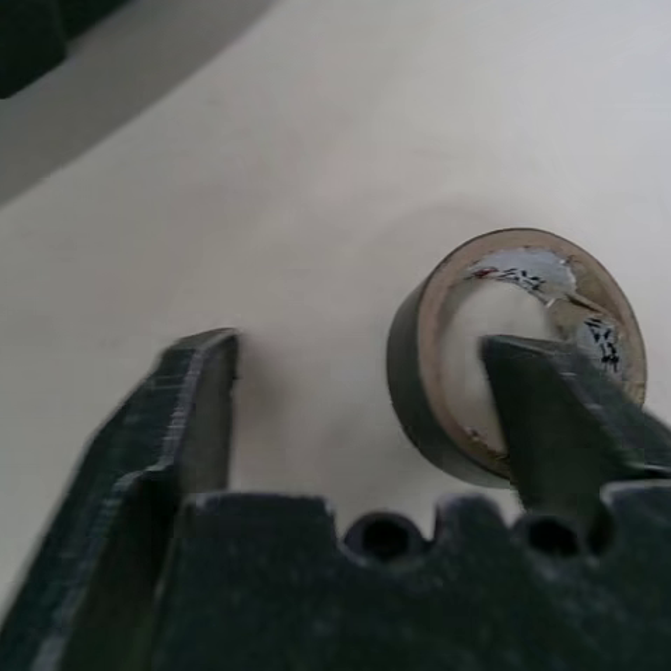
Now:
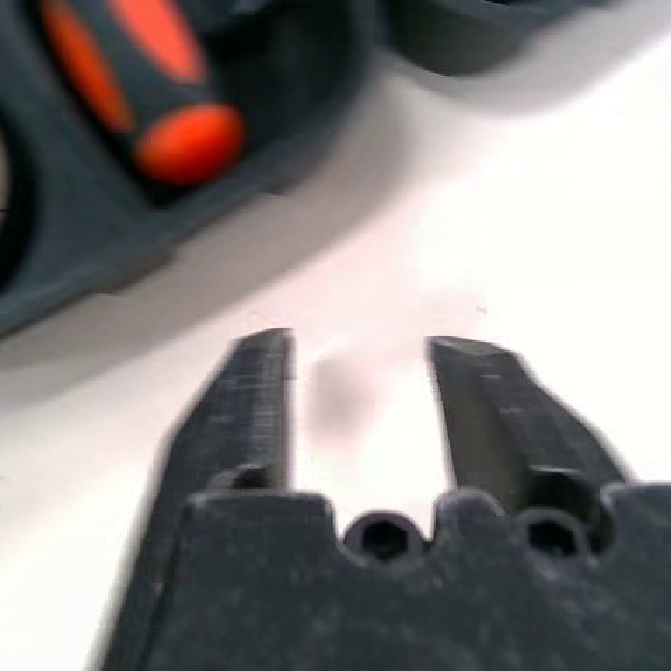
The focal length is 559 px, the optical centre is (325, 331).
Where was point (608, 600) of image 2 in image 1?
on the gripper
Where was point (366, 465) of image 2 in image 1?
out of view
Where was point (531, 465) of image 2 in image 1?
on the gripper
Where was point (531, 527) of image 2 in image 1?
on the gripper
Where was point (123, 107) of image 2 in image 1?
out of view
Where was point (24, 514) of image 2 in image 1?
out of view
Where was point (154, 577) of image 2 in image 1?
on the gripper
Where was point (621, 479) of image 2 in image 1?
on the gripper
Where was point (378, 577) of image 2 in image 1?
on the gripper
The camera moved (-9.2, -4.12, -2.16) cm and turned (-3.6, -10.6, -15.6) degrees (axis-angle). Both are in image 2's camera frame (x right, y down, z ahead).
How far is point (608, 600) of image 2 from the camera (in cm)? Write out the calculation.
Same point in image 1: it moves with the camera, so can't triangulate
Depth by eye ≈ 4.8 cm
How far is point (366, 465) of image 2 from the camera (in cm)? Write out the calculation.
Same point in image 1: out of view, so can't triangulate
Depth by eye ≈ 13.5 cm
